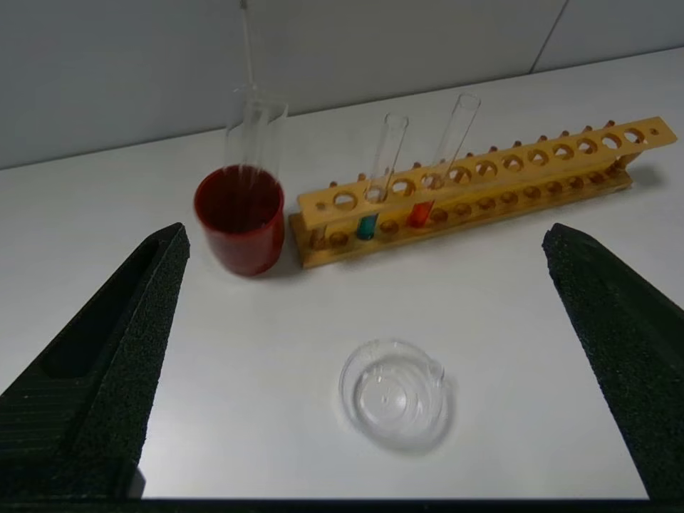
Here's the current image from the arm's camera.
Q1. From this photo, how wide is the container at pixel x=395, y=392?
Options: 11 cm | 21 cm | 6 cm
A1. 11 cm

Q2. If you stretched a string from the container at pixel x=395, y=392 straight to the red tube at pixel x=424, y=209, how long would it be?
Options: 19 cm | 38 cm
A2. 19 cm

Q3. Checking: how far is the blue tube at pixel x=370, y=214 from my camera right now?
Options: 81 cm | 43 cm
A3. 43 cm

